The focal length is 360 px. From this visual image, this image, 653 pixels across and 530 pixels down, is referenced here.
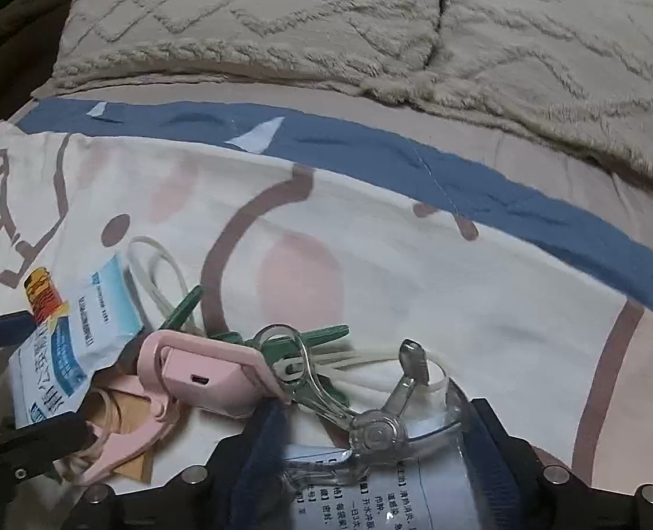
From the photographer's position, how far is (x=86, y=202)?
21.7cm

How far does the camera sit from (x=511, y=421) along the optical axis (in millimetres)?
112

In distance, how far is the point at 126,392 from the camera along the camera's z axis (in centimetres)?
12.2

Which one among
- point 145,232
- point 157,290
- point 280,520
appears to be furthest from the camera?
point 145,232

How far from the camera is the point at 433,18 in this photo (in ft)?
1.019

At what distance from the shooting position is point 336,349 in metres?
0.137

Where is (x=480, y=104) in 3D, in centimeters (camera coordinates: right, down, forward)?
(14.0, -16.0, 29.6)

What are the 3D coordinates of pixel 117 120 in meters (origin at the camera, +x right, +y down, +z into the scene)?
(-0.220, -0.157, 0.305)

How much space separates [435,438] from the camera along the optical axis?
10.3cm

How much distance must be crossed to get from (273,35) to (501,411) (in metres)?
0.400

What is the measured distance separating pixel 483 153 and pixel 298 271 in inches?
7.75

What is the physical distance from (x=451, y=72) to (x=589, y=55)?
148mm

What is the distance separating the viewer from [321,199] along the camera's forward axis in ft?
0.532

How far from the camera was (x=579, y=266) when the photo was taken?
155 millimetres

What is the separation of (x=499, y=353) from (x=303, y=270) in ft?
0.294

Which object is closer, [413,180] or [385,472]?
[385,472]

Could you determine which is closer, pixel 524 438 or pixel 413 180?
pixel 524 438
